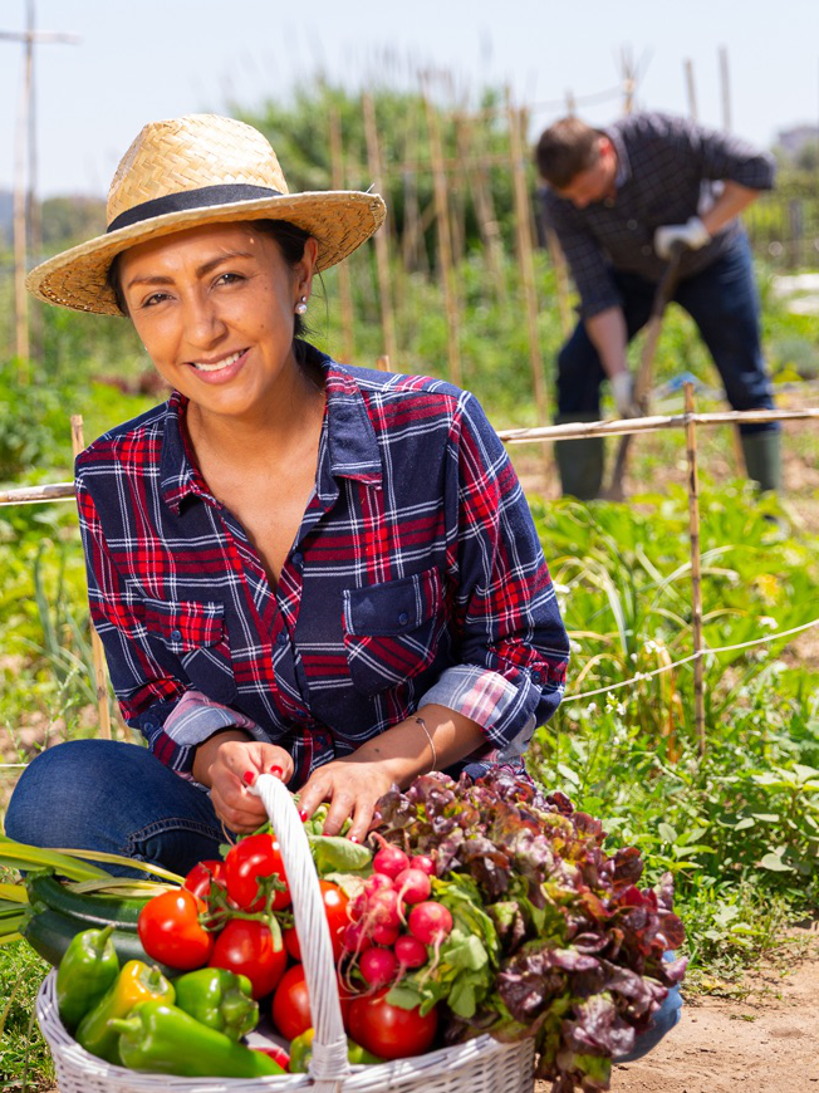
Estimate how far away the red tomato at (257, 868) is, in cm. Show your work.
Endpoints: (258, 833), (258, 911)
Physical size ≈ 10.1 cm
Apparent size = 911 - 833 = 78 px
Focal length ≈ 1370 px
Distance from the camera = focal length × physical size / apparent size = 1370 × 10.1 / 78 = 177.4 cm
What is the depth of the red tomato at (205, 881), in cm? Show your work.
Endpoints: (183, 885), (226, 884)
Physical size ≈ 5.7 cm
Apparent size = √((226 - 183)² + (885 - 884)²) = 43 px
Distance from the camera = focal length × physical size / apparent size = 1370 × 5.7 / 43 = 181.6 cm
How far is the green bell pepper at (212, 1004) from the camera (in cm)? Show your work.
Endpoints: (176, 1004), (258, 1004)
Physical size ≈ 10.0 cm
Apparent size = 258 - 176 = 82 px
Distance from the camera = focal length × physical size / apparent size = 1370 × 10.0 / 82 = 167.1 cm
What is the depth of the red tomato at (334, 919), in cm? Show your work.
Endpoints: (335, 882), (336, 960)
Physical size ≈ 9.9 cm
Apparent size = √((336 - 335)² + (960 - 882)²) = 78 px
Distance from the camera = focal length × physical size / apparent size = 1370 × 9.9 / 78 = 173.9 cm
